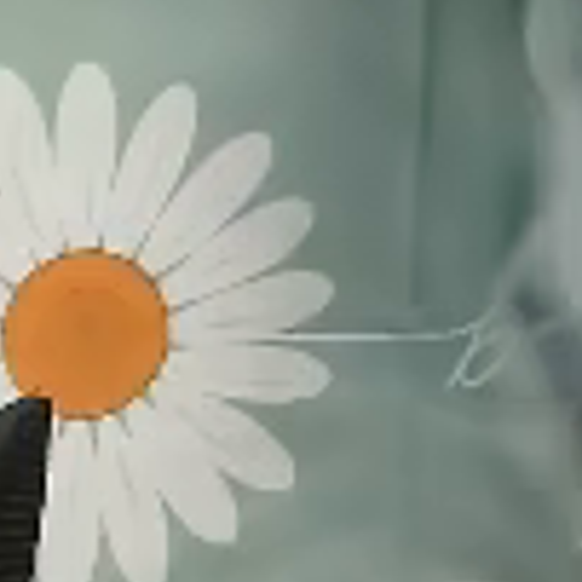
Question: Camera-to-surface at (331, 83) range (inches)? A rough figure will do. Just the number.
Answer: 13

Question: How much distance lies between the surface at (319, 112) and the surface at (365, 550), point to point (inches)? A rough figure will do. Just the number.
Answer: 4

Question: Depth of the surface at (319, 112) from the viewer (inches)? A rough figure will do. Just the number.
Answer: 13

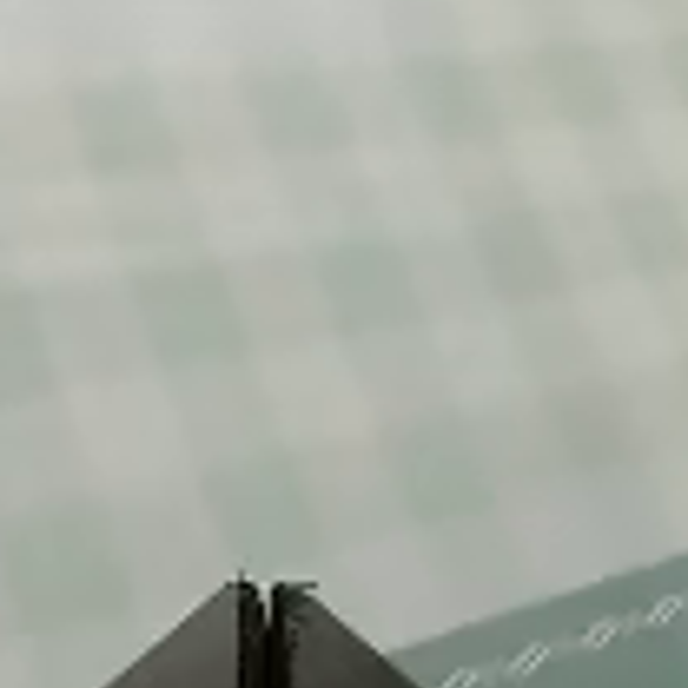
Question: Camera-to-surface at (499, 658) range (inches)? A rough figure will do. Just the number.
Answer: 22

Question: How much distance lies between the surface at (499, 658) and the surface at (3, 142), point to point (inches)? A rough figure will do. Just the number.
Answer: 10

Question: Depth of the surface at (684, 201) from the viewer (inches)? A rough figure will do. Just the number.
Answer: 27

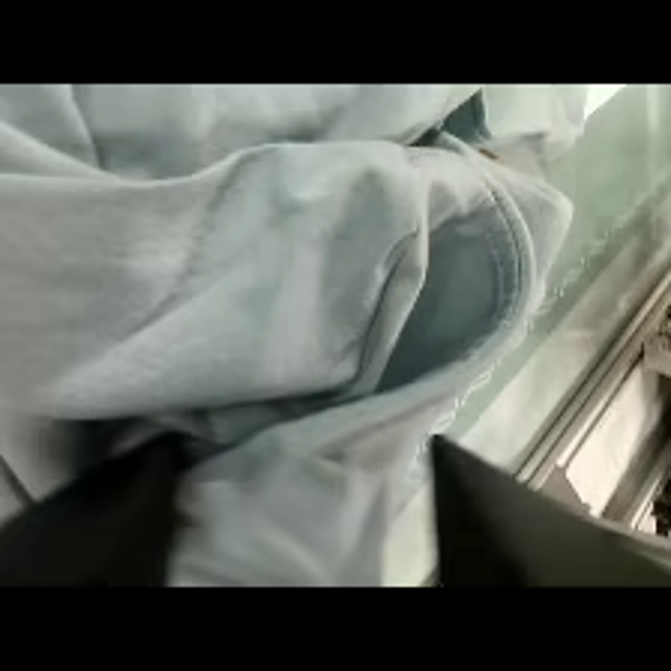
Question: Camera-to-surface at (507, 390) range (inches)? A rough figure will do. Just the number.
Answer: 15

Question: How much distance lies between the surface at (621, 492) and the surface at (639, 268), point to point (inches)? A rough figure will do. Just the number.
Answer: 6

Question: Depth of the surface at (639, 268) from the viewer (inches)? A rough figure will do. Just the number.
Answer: 19

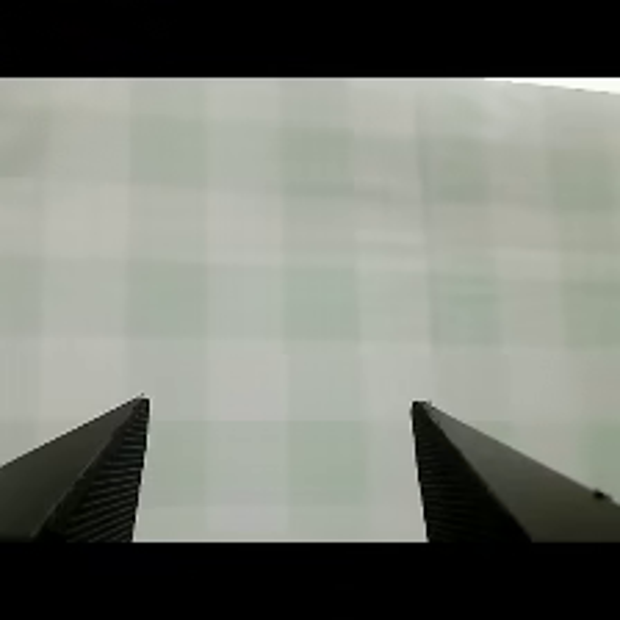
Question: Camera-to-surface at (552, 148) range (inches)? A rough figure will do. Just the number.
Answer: 15

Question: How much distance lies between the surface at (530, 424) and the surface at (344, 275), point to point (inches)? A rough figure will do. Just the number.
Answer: 5

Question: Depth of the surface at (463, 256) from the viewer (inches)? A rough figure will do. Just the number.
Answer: 14

